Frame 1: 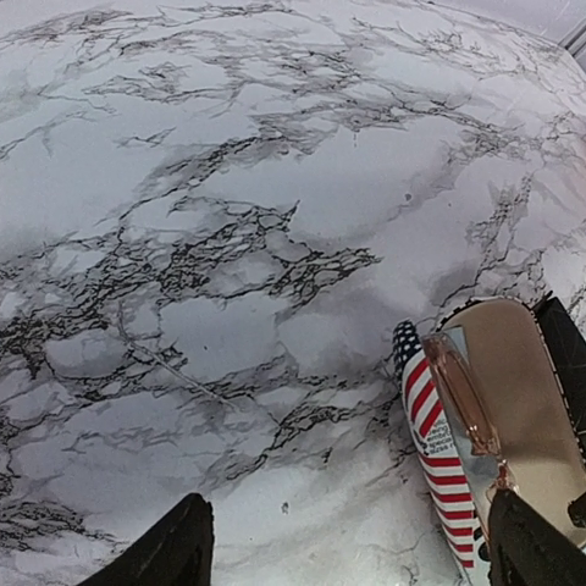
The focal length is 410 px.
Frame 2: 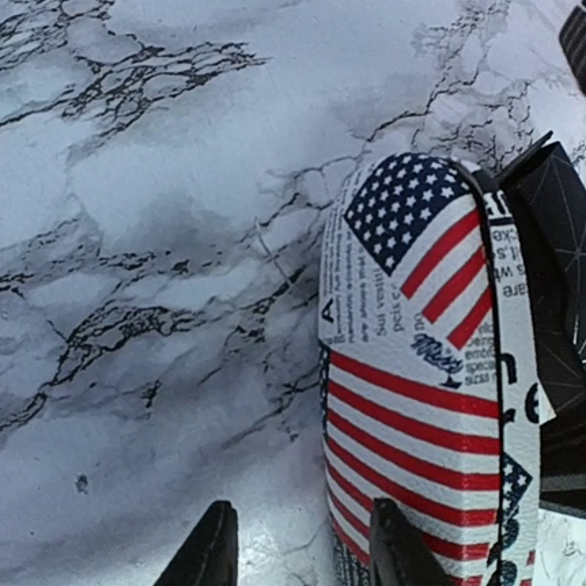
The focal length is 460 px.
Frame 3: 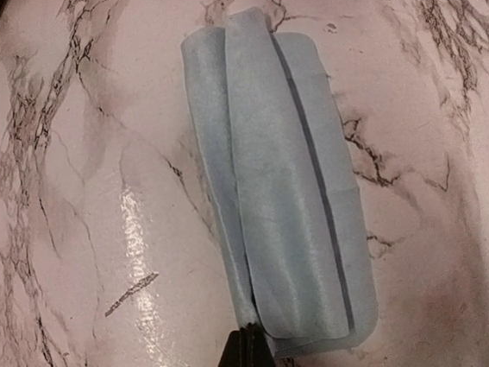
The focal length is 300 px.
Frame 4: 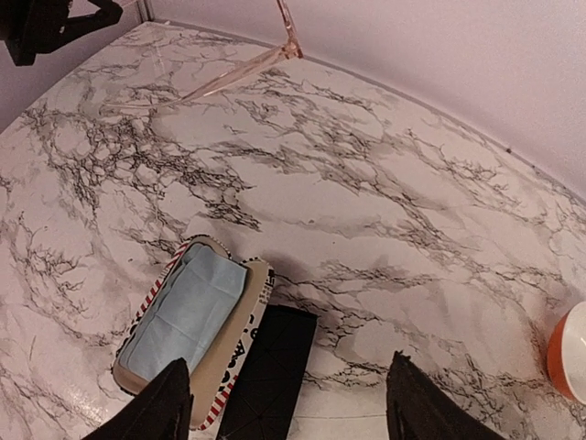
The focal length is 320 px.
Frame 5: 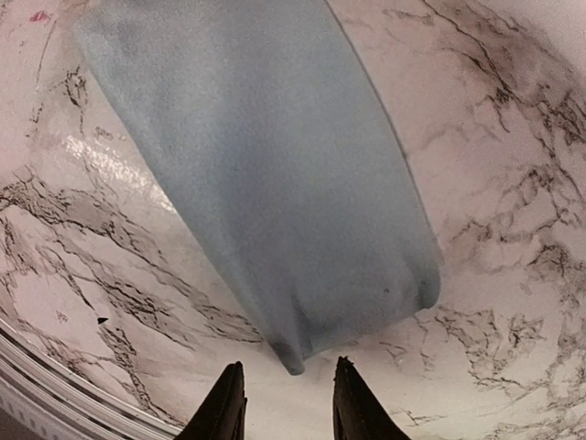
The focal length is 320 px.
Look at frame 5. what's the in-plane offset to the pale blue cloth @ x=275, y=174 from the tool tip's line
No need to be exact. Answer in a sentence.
Pointing the fingers straight at the pale blue cloth @ x=275, y=174 calls for a shift of 4 mm to the left and 60 mm up.

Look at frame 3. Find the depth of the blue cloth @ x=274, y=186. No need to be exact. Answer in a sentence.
The image puts the blue cloth @ x=274, y=186 at a depth of 101 mm.

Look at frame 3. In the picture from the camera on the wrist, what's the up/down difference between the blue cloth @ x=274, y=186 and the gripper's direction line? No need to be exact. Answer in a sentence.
The TCP, moving up or down in the tool frame to center on the blue cloth @ x=274, y=186, needs to go 45 mm up.

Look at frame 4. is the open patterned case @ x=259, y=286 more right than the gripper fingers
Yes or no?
no

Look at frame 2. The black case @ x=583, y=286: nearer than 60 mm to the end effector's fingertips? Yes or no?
no

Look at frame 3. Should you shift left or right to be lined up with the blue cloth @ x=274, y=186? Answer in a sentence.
The blue cloth @ x=274, y=186 lies to the gripper's right.

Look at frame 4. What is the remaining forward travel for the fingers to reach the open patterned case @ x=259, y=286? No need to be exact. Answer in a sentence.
The gripper's remaining advance to be level with the open patterned case @ x=259, y=286 is 144 mm.

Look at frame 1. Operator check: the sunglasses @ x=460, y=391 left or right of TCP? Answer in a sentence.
The lateral correction needed for the sunglasses @ x=460, y=391 is to the right.

